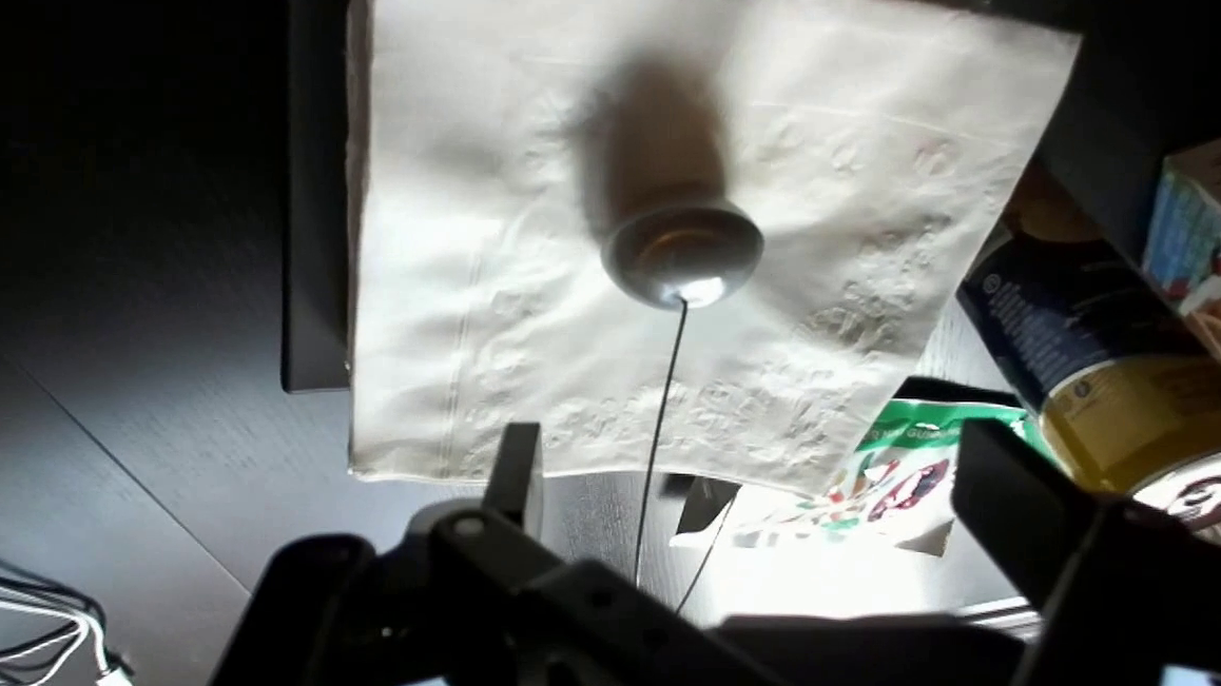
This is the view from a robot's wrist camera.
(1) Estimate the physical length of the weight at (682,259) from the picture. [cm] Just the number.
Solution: 4.0
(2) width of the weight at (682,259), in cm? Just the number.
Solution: 2.6
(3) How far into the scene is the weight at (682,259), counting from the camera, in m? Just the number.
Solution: 0.190
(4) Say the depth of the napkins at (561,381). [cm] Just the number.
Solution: 23.5
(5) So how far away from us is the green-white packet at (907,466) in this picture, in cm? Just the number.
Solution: 44.8
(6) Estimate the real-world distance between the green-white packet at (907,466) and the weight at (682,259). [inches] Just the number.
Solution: 12.4
